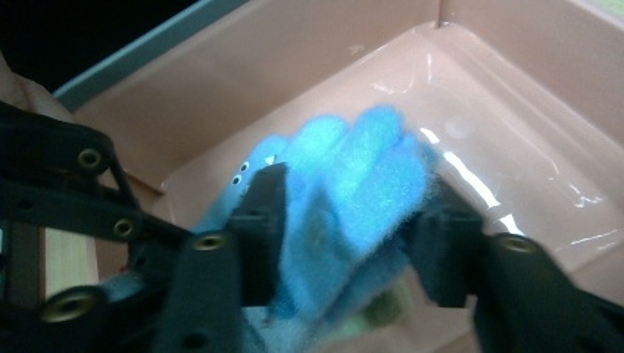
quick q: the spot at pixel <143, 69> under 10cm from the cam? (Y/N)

N

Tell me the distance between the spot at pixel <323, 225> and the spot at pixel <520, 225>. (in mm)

Estimated: 110mm.

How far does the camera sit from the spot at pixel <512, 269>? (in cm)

Roughly 6cm from the viewpoint.

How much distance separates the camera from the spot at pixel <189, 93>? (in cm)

It's roughly 19cm from the lens.

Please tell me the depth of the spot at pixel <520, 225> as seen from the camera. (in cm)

15cm from the camera.

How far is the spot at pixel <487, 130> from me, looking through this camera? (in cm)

It's 18cm away.

